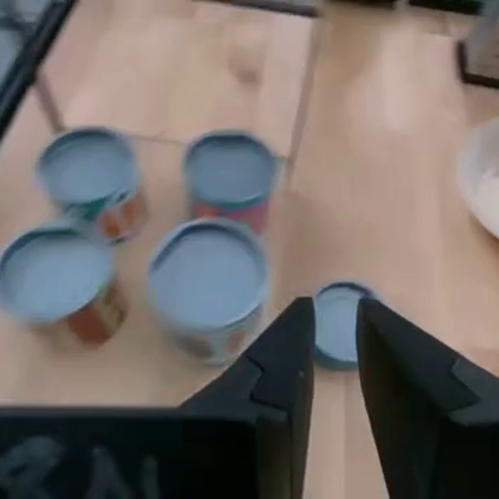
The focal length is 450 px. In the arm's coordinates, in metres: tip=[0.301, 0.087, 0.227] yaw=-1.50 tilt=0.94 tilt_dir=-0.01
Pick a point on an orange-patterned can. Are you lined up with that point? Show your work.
Orange-patterned can: at (56, 284)
Where the gripper would land if it went straight down: (266, 460)
Gap right in the picture ≈ -0.126 m
Gap up in the picture ≈ 0.073 m
Picture right, in the arm's axes = (cos(yaw), sin(yaw)) = (cos(-1.50), sin(-1.50)) = (0.071, -0.997)
Picture up, in the arm's axes = (-sin(yaw), cos(yaw)) = (0.997, 0.071)
Move = gap right * picture right + gap up * picture up = -0.126 * (0.071, -0.997) + 0.073 * (0.997, 0.071) = (0.064, 0.131) m
Goal = tip + move = (0.301, 0.087) + (0.064, 0.131) = (0.365, 0.218) m
Distance to move = sqrt(0.064^2 + 0.131^2) = 0.146 m
Lined up (within 0.02 m)? 0.146 >= 0.02, so no
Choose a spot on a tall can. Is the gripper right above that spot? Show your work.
Tall can: at (86, 168)
Where the gripper would land if it went straight down: (266, 460)
Gap right in the picture ≈ -0.132 m
Gap up in the picture ≈ 0.163 m
Picture right, in the arm's axes = (cos(yaw), sin(yaw)) = (cos(-1.50), sin(-1.50)) = (0.071, -0.997)
Picture up, in the arm's axes = (-sin(yaw), cos(yaw)) = (0.997, 0.071)
Move = gap right * picture right + gap up * picture up = -0.132 * (0.071, -0.997) + 0.163 * (0.997, 0.071) = (0.153, 0.143) m
Goal = tip + move = (0.301, 0.087) + (0.153, 0.143) = (0.454, 0.230) m
Distance to move = sqrt(0.153^2 + 0.143^2) = 0.209 m
Lined up (within 0.02 m)? 0.209 >= 0.02, so no
